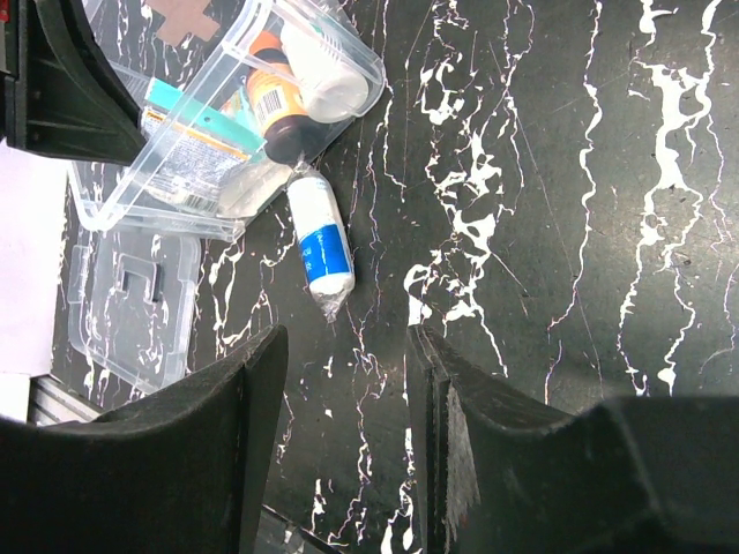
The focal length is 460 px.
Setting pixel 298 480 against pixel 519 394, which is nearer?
pixel 519 394

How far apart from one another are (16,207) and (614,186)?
0.713m

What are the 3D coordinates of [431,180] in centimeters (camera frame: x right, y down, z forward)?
(4.0, -6.6, 29.7)

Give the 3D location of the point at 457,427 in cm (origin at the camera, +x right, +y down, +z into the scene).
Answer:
(1.4, 2.3, 7.3)

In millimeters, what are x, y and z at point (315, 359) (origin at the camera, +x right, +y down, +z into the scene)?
(-42, 60, 349)

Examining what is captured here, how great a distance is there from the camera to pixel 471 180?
0.921ft

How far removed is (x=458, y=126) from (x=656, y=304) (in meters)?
0.153

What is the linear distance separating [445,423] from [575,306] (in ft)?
0.618

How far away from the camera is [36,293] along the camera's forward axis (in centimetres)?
63.7

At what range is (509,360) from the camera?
0.863ft

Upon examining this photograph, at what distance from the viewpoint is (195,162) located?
0.305 meters

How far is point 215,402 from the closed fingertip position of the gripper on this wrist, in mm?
70

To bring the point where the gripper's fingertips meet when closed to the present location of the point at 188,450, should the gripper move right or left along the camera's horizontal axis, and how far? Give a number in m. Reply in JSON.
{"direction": "left", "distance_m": 0.019}

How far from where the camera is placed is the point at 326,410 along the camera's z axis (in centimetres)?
34.2

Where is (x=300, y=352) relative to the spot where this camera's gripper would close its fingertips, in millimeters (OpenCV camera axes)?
(-47, 39, 209)

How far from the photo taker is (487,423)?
6.5 centimetres

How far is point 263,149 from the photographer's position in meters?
0.327

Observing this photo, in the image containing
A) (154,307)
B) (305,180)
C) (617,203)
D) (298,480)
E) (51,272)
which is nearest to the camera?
(617,203)

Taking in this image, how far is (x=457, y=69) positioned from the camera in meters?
0.288

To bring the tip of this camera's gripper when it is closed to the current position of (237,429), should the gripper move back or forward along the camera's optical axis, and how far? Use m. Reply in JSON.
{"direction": "back", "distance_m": 0.058}

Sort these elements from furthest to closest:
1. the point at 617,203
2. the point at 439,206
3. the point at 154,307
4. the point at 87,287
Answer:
the point at 87,287
the point at 154,307
the point at 439,206
the point at 617,203

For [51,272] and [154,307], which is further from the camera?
[51,272]

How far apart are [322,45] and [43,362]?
2.132 feet

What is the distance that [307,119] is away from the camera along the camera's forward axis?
0.314 metres

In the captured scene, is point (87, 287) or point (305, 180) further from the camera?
point (87, 287)

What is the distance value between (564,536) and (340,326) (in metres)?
0.296

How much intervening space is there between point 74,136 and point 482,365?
29.6 centimetres
